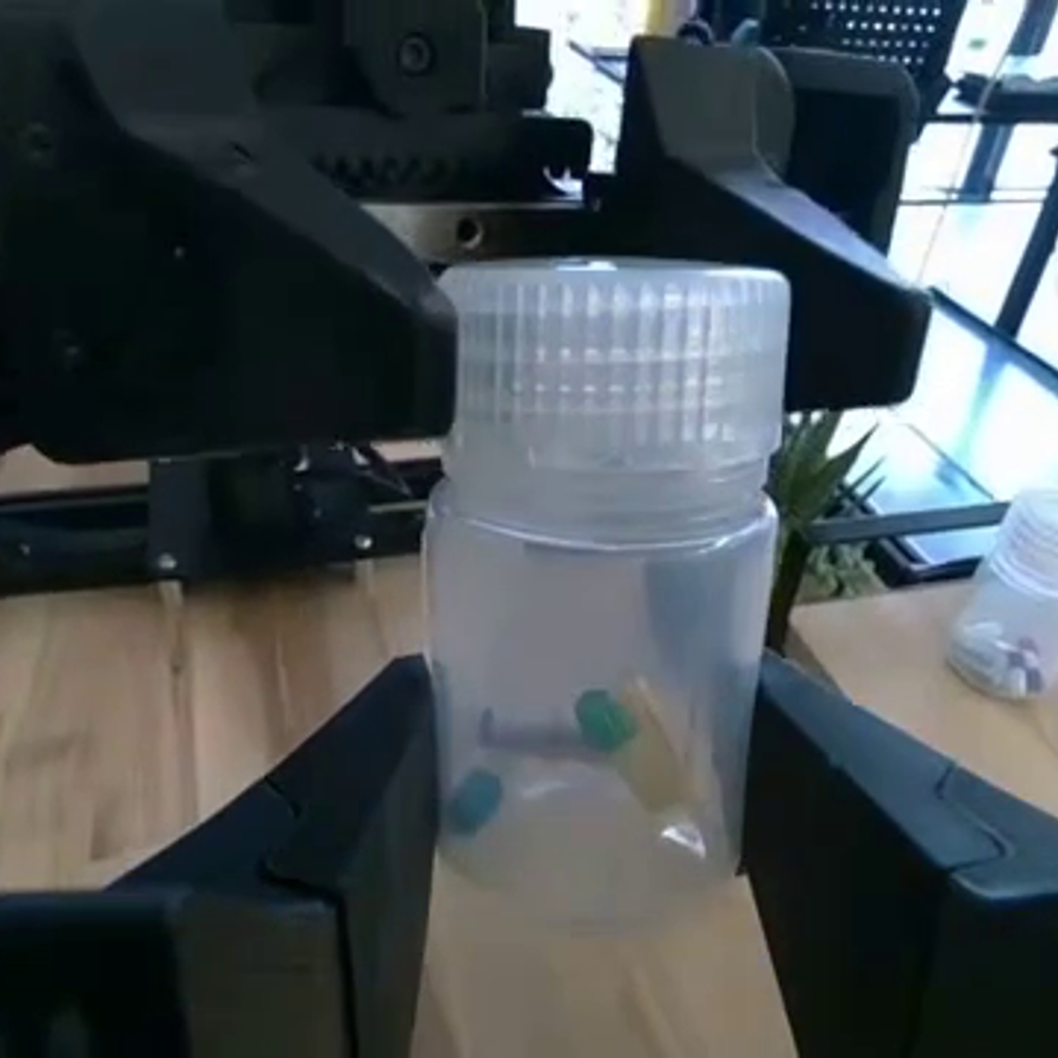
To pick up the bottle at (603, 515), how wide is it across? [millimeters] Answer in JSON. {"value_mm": 32}
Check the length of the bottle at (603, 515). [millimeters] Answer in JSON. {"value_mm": 62}
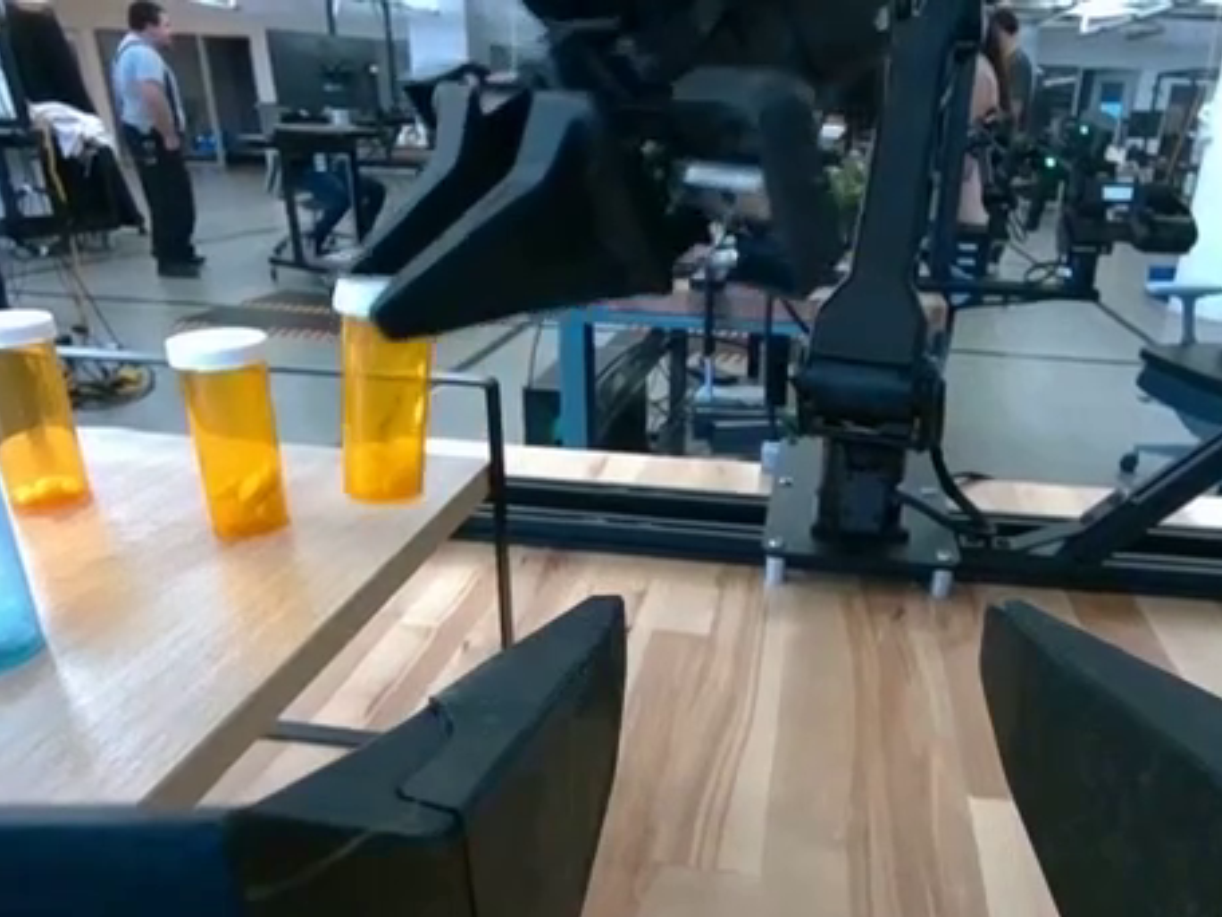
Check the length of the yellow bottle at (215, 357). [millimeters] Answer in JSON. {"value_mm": 65}
